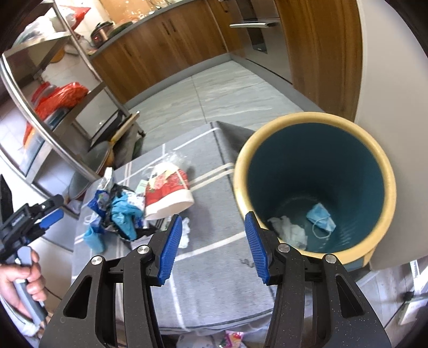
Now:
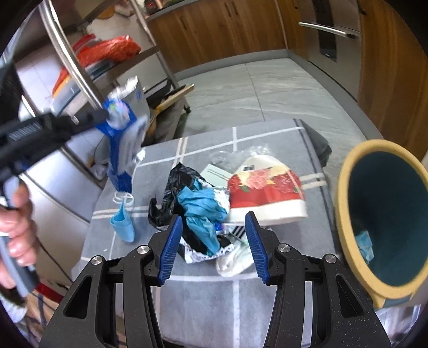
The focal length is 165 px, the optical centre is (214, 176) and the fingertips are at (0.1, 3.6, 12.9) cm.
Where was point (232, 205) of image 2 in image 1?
[146, 204]
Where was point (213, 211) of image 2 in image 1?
[125, 208]
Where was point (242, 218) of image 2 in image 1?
[151, 211]
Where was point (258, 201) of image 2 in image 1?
[158, 197]
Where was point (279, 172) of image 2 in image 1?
[171, 173]
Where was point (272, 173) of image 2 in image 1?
[167, 175]
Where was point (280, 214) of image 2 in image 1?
[168, 203]
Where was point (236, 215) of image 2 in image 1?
[148, 210]
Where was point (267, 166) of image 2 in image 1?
[164, 171]
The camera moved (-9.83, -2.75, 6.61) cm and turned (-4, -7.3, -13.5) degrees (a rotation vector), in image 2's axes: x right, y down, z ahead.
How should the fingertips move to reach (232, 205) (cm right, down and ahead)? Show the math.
Match in image 1: (146, 204)
Lens distortion: too large to triangulate
Depth ≈ 18.1 cm
Right of the camera = (x − centre x) × depth / focal length = (232 − 214) × 18.1 / 165 = 2.0 cm
Down from the camera = (y − centre y) × depth / focal length = (205 − 176) × 18.1 / 165 = 3.2 cm
From the fingertips = (right, down, depth) − fingertips = (2.0, 3.2, 18.1) − (0.1, 3.6, 12.9) = (1.9, -0.4, 5.2) cm
Is that point where the fingertips would close? no
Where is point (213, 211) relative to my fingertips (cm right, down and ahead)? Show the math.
Match in image 1: (125, 208)
Lens distortion: too large to triangulate
Depth ≈ 15.1 cm
Right of the camera = (x − centre x) × depth / focal length = (213 − 214) × 15.1 / 165 = -0.1 cm
Down from the camera = (y − centre y) × depth / focal length = (211 − 176) × 15.1 / 165 = 3.2 cm
From the fingertips = (right, down, depth) − fingertips = (-0.1, 3.2, 15.1) − (0.1, 3.6, 12.9) = (-0.2, -0.4, 2.2) cm
Is that point where the fingertips would close? no
